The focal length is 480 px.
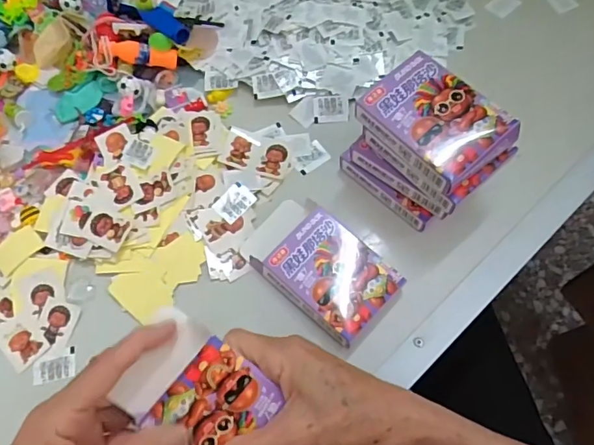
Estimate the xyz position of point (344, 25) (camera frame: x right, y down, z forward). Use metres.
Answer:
(0.045, -0.185, 0.451)

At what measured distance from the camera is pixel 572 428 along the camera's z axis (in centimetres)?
90.9

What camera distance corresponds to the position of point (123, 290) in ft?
1.283

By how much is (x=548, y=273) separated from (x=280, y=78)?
832 millimetres

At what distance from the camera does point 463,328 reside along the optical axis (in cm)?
36.1

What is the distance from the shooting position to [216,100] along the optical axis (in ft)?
1.500

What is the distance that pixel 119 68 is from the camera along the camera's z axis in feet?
1.516

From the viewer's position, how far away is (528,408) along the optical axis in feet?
1.697

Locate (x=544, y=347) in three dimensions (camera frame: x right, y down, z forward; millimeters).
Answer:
(498, 252, 966)

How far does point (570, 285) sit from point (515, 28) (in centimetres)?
44.0

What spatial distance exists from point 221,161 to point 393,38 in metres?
0.203

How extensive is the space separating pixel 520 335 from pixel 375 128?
808mm

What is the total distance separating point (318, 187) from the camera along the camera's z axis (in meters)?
0.422

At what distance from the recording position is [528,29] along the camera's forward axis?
47.2cm

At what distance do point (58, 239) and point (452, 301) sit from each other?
32.7 centimetres

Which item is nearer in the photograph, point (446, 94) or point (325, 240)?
point (446, 94)

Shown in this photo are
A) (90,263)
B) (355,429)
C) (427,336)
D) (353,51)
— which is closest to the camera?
(355,429)

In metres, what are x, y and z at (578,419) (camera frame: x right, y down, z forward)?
(0.532, 0.373, 0.907)

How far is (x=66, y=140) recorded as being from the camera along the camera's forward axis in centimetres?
44.8

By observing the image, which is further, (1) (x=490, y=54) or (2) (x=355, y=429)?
(1) (x=490, y=54)

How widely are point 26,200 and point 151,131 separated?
12.5cm

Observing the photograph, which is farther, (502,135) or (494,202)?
(494,202)

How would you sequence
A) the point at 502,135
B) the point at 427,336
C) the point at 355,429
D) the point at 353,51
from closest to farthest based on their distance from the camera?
the point at 355,429 → the point at 502,135 → the point at 427,336 → the point at 353,51
